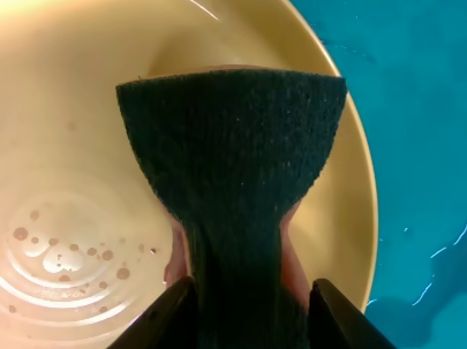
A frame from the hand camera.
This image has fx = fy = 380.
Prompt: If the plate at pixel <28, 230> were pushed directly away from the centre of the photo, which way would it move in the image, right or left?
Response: left

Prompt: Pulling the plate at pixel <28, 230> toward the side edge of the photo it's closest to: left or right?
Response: left

